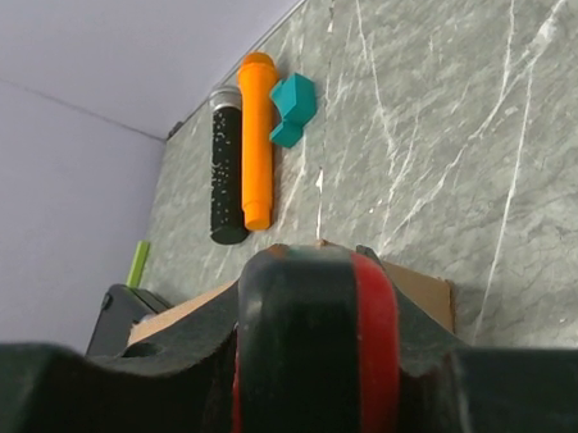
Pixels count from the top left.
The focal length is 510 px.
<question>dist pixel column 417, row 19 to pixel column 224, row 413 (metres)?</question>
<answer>0.417 metres</answer>
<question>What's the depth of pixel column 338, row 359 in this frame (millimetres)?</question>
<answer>69 millimetres</answer>
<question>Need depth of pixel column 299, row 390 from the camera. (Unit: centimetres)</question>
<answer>6.9 centimetres</answer>
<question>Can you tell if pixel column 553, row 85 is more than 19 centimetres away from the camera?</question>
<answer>yes</answer>
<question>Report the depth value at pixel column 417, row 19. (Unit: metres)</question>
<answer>0.420 metres</answer>
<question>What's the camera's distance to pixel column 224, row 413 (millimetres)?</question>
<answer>73 millimetres</answer>
